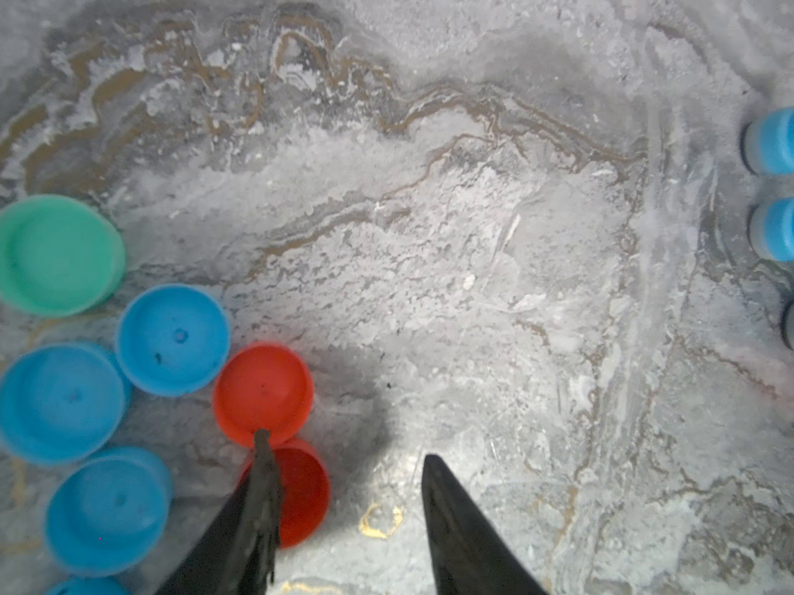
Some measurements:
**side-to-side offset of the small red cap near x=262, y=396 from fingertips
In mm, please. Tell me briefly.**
From here, 25mm left.

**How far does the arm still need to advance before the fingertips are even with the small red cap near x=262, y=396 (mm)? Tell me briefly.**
Approximately 9mm.

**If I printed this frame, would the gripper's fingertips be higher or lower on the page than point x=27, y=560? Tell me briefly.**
The gripper's fingertips are higher in the frame.

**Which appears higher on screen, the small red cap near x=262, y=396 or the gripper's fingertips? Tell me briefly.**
In the photo, the small red cap near x=262, y=396 appears higher than the gripper's fingertips.

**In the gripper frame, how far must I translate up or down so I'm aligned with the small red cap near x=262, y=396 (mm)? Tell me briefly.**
Move 19mm up.

